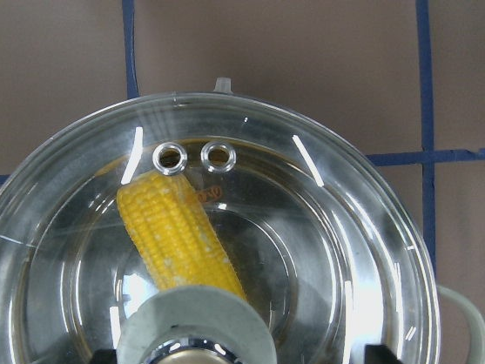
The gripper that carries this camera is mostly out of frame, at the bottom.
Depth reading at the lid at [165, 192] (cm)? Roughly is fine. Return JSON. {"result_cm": 24}
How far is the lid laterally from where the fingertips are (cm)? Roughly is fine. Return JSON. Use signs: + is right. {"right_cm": -4}
